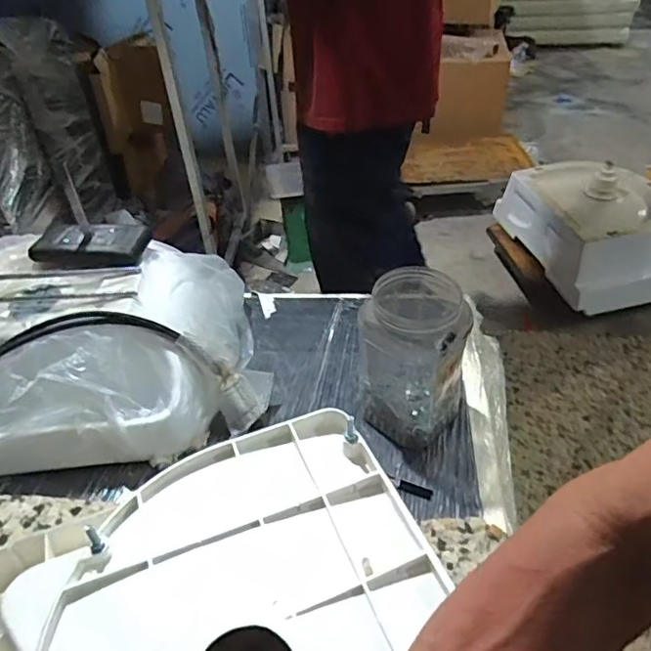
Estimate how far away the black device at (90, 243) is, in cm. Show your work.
Edge pixels: (29, 247), (147, 245)
Actual size ≈ 23.0 cm
Size in pixels = √((147 - 29)² + (247 - 245)²) = 118 px
Focal length ≈ 550 px
Distance from the camera = focal length · actual size / size in pixels = 550 · 23.0 / 118 = 107.2 cm
